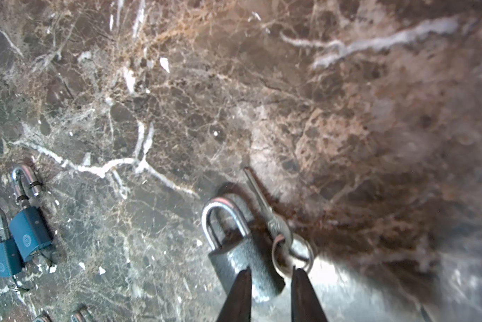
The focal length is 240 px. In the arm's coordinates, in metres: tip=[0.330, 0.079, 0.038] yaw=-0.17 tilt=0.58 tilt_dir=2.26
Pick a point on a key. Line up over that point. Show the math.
Key: at (263, 198)
Spot straight below the gripper: (280, 263)
Offset right in the image: about -0.011 m
Offset up in the image: about 0.025 m
Image right, in the arm's axes = (cos(yaw), sin(yaw)) = (cos(-0.17), sin(-0.17)) = (0.986, -0.169)
Image up, in the arm's axes = (-sin(yaw), cos(yaw)) = (0.169, 0.986)
Move = offset right * image right + offset up * image up = -0.011 * (0.986, -0.169) + 0.025 * (0.169, 0.986) = (-0.007, 0.027) m
Goal = tip + move = (0.330, 0.079) + (-0.007, 0.027) = (0.323, 0.106) m
Length of the move = sqrt((-0.007)^2 + 0.027^2) = 0.028 m
Lined up before moving (within 0.02 m)? 0.028 >= 0.02, so no
